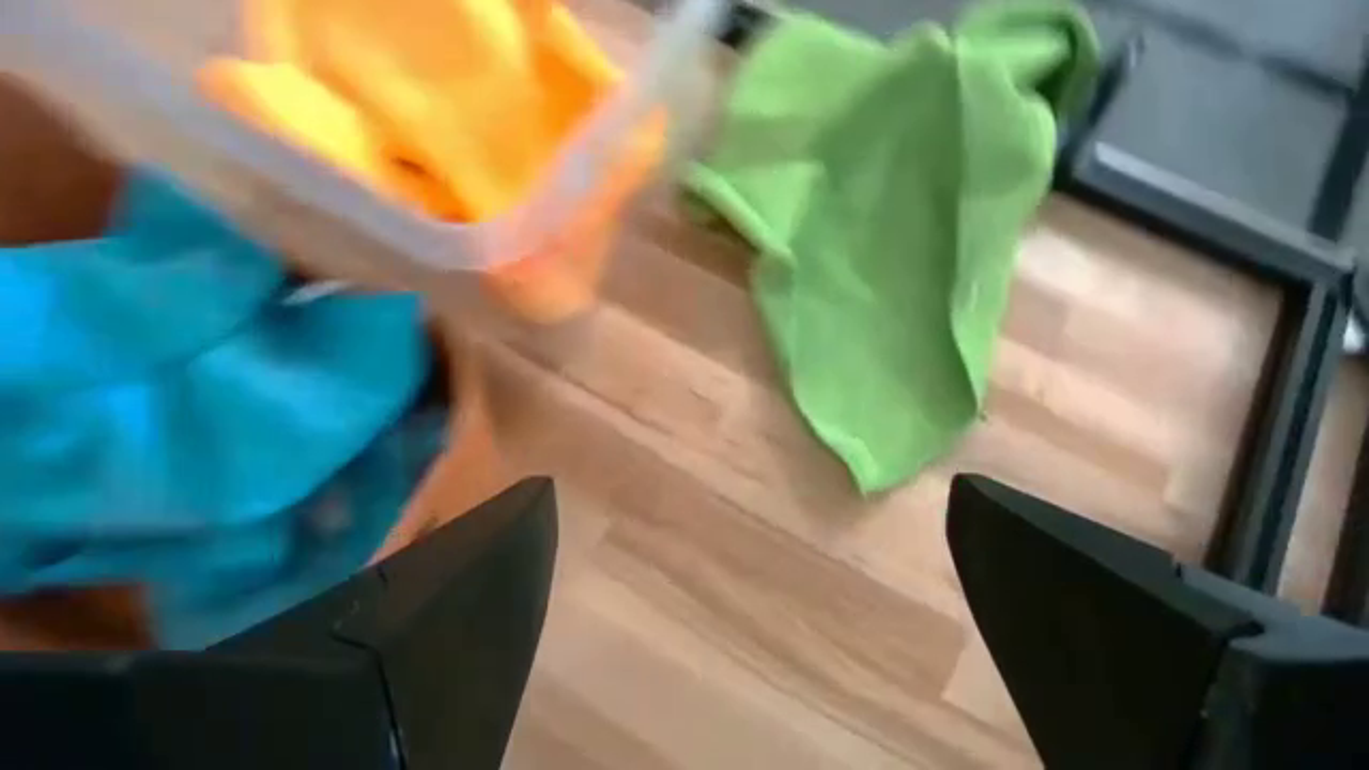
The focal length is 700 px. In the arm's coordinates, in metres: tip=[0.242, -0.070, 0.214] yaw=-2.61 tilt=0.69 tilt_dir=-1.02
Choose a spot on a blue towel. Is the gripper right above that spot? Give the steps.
Blue towel: pixel (210, 460)
Spot straight below the gripper: (727, 589)
Offset right in the image ≈ -0.185 m
Offset up in the image ≈ 0.038 m
Image right, in the arm's axes = (cos(yaw), sin(yaw)) = (cos(-2.61), sin(-2.61)) = (-0.862, -0.507)
Image up, in the arm's axes = (-sin(yaw), cos(yaw)) = (0.507, -0.862)
Move = offset right × image right + offset up × image up = -0.185 × (-0.862, -0.507) + 0.038 × (0.507, -0.862) = (0.179, 0.061) m
New position = tip + move = (0.242, -0.070) + (0.179, 0.061) = (0.421, -0.009) m
Distance to move = √(0.179² + 0.061²) = 0.189 m
Lined up (within 0.02 m)? 0.189 ≥ 0.02, so no
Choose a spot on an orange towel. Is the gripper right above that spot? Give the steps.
Orange towel: pixel (435, 93)
Spot straight below the gripper: (727, 589)
Offset right in the image ≈ -0.116 m
Offset up in the image ≈ 0.183 m
Image right, in the arm's axes = (cos(yaw), sin(yaw)) = (cos(-2.61), sin(-2.61)) = (-0.862, -0.507)
Image up, in the arm's axes = (-sin(yaw), cos(yaw)) = (0.507, -0.862)
Move = offset right × image right + offset up × image up = -0.116 × (-0.862, -0.507) + 0.183 × (0.507, -0.862) = (0.193, -0.099) m
New position = tip + move = (0.242, -0.070) + (0.193, -0.099) = (0.435, -0.169) m
Distance to move = √(0.193² + (-0.099)²) = 0.217 m
Lined up (within 0.02 m)? 0.217 ≥ 0.02, so no
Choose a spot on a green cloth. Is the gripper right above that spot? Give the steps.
Green cloth: pixel (871, 172)
Spot straight below the gripper: (727, 589)
Offset right in the image ≈ 0.080 m
Offset up in the image ≈ 0.213 m
Image right, in the arm's axes = (cos(yaw), sin(yaw)) = (cos(-2.61), sin(-2.61)) = (-0.862, -0.507)
Image up, in the arm's axes = (-sin(yaw), cos(yaw)) = (0.507, -0.862)
Move = offset right × image right + offset up × image up = 0.080 × (-0.862, -0.507) + 0.213 × (0.507, -0.862) = (0.039, -0.224) m
New position = tip + move = (0.242, -0.070) + (0.039, -0.224) = (0.281, -0.294) m
Distance to move = √(0.039² + (-0.224)²) = 0.227 m
Lined up (within 0.02 m)? 0.227 ≥ 0.02, so no
